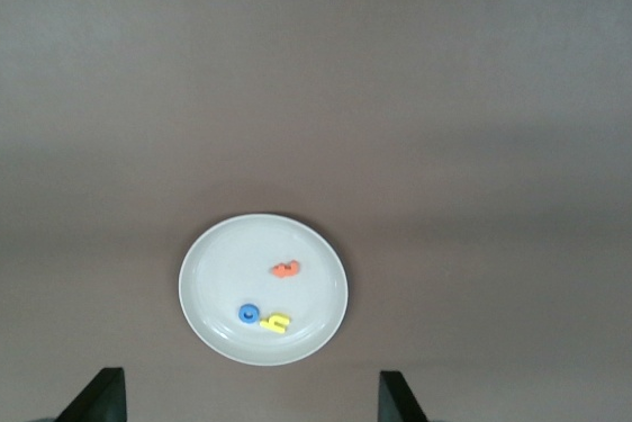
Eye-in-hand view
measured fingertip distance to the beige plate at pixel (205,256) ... 36cm
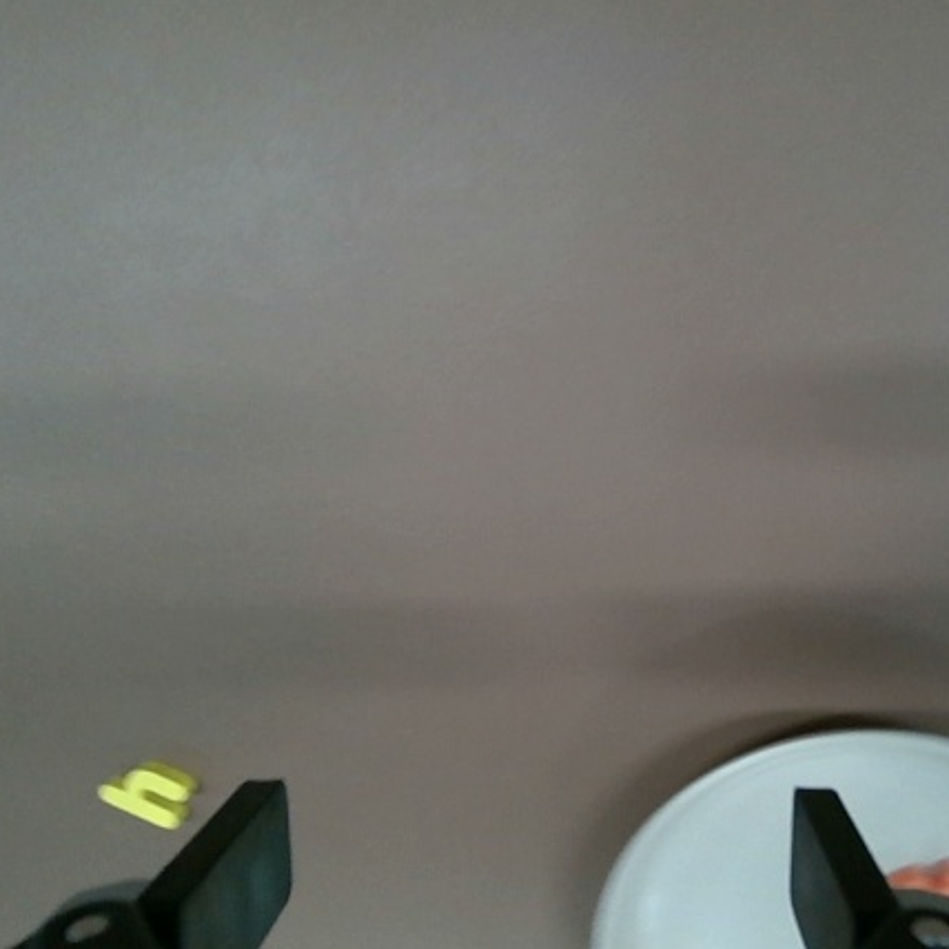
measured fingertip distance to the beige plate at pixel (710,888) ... 21cm
